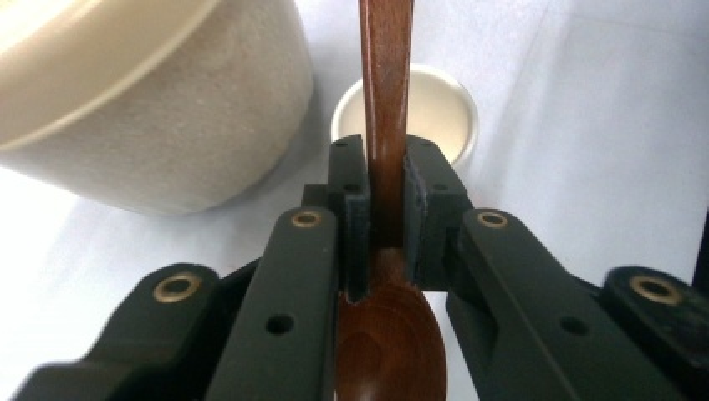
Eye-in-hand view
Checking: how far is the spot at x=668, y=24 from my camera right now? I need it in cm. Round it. about 22 centimetres
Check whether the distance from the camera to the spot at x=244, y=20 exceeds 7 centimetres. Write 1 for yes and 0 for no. 1
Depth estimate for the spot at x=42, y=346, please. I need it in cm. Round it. about 23 centimetres
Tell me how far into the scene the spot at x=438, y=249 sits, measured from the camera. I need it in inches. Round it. about 3 inches
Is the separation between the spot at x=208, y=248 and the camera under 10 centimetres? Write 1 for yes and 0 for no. 0
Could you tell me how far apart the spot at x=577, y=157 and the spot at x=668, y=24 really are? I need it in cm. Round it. about 11 centimetres
